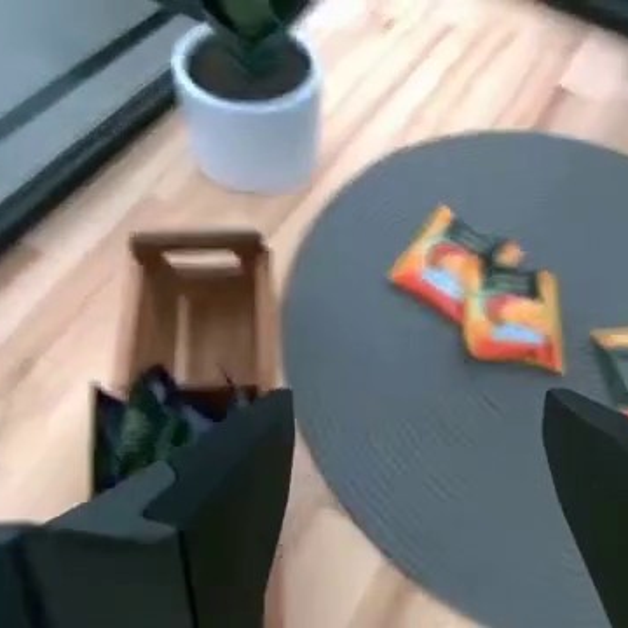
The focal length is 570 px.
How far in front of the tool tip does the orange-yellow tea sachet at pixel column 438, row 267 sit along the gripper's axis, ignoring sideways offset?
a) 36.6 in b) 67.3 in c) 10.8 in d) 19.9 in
c) 10.8 in
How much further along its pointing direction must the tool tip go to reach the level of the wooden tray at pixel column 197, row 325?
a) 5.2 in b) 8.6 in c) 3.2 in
b) 8.6 in
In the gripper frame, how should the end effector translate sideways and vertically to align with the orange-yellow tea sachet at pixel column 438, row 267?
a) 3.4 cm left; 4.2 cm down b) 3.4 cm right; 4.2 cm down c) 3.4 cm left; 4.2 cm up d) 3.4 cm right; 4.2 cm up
b) 3.4 cm right; 4.2 cm down
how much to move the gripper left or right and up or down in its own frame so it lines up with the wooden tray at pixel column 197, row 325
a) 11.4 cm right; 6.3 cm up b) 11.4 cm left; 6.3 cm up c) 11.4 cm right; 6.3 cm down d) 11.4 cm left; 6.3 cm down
d) 11.4 cm left; 6.3 cm down
